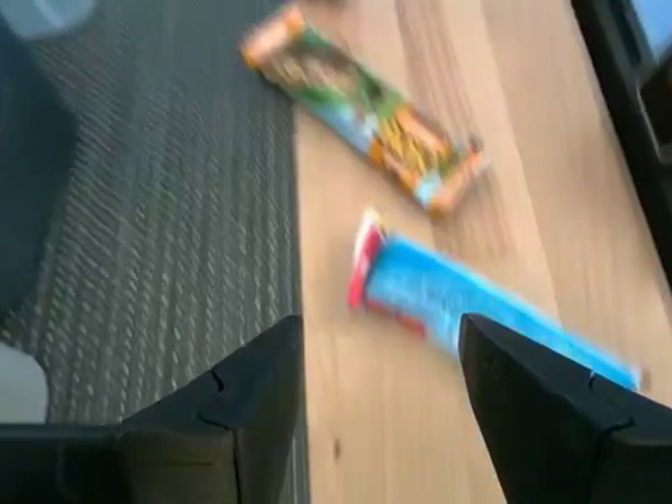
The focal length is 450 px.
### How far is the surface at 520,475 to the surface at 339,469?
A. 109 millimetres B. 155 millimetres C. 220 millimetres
A

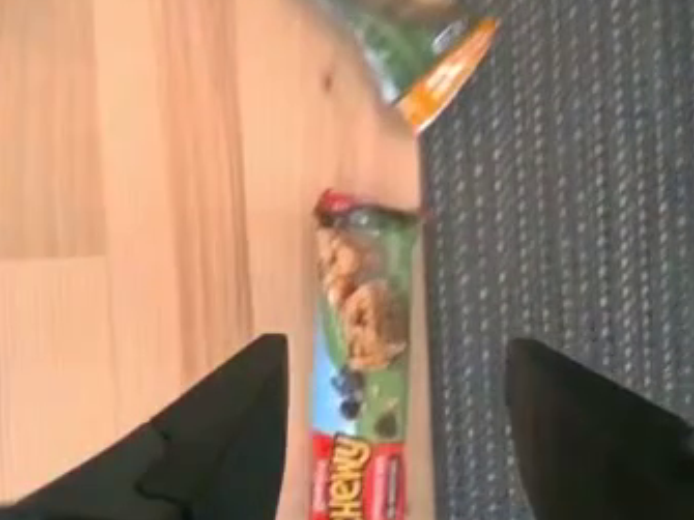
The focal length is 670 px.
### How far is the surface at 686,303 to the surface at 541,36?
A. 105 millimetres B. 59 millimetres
A

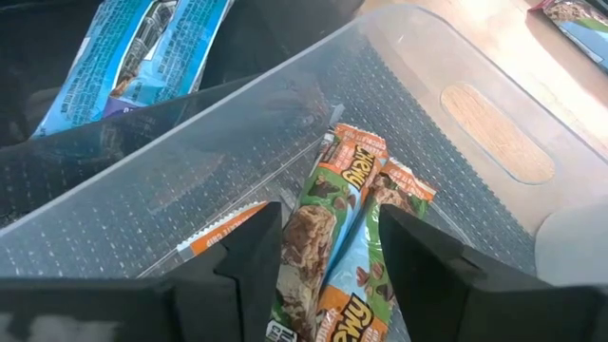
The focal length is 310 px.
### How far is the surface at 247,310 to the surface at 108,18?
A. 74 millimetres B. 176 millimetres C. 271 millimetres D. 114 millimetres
B

